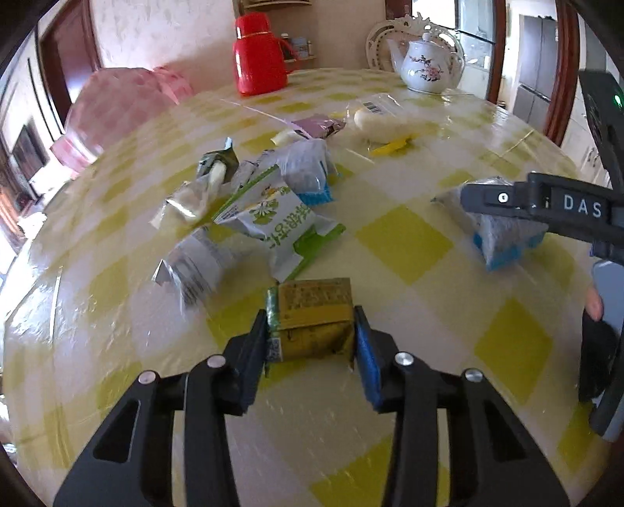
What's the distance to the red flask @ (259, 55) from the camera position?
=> About 0.422 m.
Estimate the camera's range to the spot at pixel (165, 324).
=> 0.133 m or so.
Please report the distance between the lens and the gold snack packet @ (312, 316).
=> It's about 0.106 m away.
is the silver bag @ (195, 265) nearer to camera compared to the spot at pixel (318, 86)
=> yes
